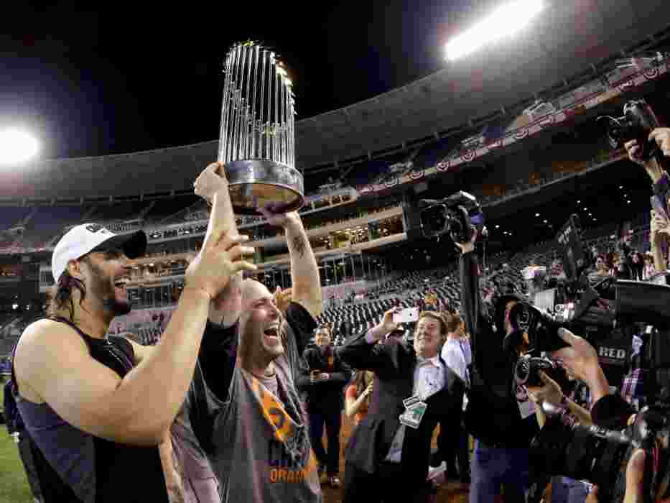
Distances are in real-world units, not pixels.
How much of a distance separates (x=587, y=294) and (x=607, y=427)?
0.44m

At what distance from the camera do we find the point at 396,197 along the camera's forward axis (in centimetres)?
3693

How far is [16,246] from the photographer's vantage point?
3989 centimetres

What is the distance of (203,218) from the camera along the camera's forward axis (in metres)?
42.7

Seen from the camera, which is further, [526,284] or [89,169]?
[89,169]

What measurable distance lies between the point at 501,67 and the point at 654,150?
30946 mm

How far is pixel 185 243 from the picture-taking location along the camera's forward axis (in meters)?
42.2

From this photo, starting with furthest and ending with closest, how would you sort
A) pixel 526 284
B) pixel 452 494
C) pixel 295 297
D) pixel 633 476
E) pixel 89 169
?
pixel 89 169 > pixel 526 284 > pixel 452 494 > pixel 295 297 > pixel 633 476

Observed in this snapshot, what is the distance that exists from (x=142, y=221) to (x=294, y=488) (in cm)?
4553

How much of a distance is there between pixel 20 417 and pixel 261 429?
2.82 feet

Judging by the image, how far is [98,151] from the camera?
118 feet

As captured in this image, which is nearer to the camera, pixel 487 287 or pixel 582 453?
pixel 582 453

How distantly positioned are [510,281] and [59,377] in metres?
16.5

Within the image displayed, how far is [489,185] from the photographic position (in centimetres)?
3267

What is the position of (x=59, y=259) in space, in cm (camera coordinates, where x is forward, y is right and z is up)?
(147, -92, -3)

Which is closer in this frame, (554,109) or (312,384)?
(312,384)

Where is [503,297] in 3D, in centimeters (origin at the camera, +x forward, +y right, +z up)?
(286, 108, -29)

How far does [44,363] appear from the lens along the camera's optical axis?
3.71 ft

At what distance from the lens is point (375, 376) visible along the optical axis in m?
3.70

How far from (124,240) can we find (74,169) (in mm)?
42110

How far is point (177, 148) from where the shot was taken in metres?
35.9

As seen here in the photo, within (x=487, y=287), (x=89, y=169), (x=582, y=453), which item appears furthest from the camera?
(x=89, y=169)

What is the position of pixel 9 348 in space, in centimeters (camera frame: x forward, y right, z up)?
(3505, -2568, -768)
